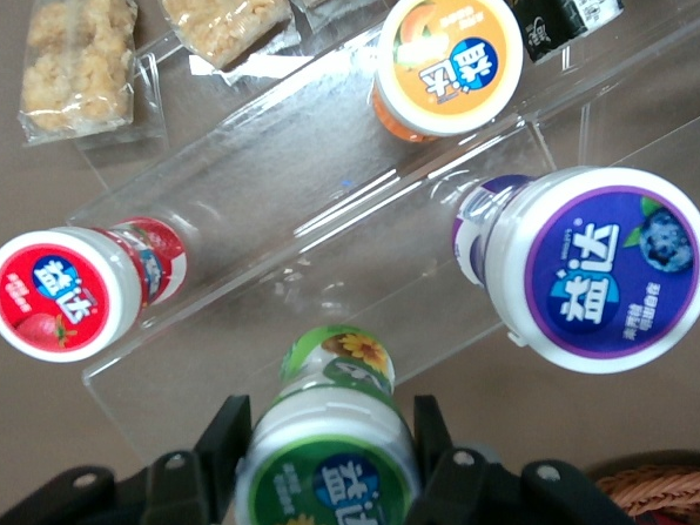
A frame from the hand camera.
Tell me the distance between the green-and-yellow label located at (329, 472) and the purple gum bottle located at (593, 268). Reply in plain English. Taking depth into account, the green-and-yellow label located at (329, 472) and the purple gum bottle located at (593, 268) are 0.088 m apart.
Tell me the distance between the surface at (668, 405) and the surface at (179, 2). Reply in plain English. Taking depth into account, the surface at (668, 405) and the surface at (179, 2) are 0.479 m apart.
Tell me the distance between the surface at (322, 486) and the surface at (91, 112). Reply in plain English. Taking depth into account, the surface at (322, 486) and the surface at (91, 112) are 0.271 m apart.
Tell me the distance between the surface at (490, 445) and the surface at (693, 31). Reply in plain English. Taking depth into account, the surface at (490, 445) and the surface at (693, 31) are 0.350 m apart.
